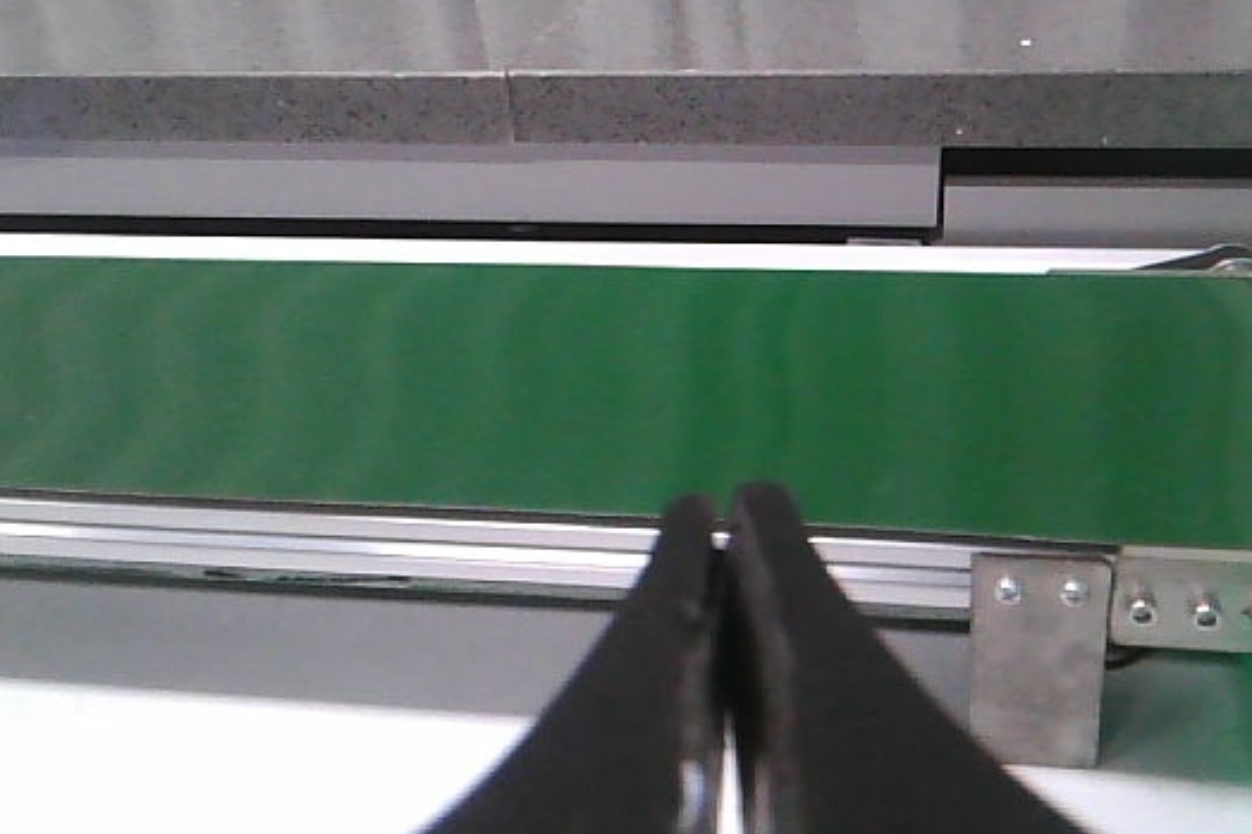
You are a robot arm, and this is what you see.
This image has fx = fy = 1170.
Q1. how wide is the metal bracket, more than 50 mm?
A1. No.

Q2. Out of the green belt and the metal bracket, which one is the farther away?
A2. The green belt.

